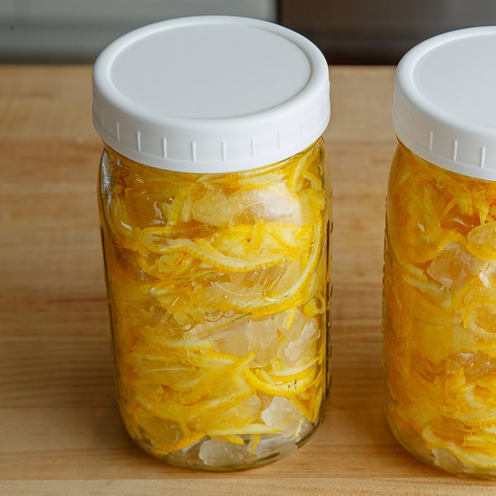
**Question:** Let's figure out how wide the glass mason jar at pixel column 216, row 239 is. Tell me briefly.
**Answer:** roughly 4in

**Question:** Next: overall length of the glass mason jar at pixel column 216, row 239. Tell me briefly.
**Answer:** It comes to about 7in.

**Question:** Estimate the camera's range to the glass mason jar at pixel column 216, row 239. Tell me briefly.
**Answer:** Somewhere near 22in.

